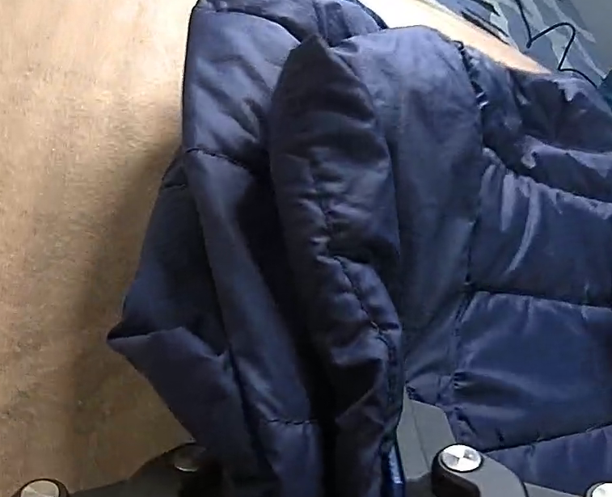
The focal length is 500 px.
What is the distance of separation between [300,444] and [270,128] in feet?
0.204

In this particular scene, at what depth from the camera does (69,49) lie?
0.181 metres

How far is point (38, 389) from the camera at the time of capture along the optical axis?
128 mm

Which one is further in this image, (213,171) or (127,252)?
(127,252)

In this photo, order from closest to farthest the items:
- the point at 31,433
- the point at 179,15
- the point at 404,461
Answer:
the point at 404,461 → the point at 31,433 → the point at 179,15

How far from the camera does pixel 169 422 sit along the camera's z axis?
145 mm

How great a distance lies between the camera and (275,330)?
90 mm

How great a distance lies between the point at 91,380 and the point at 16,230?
55 millimetres

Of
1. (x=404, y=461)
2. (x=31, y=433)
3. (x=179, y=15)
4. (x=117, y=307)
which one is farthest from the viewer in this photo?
(x=179, y=15)

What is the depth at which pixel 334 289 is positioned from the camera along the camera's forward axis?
9.0cm

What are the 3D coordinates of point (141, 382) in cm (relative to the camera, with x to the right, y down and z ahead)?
(-5.2, 4.2, 14.6)

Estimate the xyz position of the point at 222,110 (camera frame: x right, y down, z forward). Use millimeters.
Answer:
(-18, -30, 104)

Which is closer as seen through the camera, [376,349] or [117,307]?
[376,349]

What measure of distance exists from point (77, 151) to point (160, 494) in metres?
0.136

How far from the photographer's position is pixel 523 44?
1.701 feet

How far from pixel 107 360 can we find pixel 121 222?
0.049m

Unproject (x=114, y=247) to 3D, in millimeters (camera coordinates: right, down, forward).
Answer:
(-65, 0, 160)

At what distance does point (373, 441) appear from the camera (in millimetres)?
82

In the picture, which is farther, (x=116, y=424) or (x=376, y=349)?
(x=116, y=424)

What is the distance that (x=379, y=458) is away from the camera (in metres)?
0.081

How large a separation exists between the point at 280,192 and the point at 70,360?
0.300 feet

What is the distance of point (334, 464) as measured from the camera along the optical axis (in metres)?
0.085
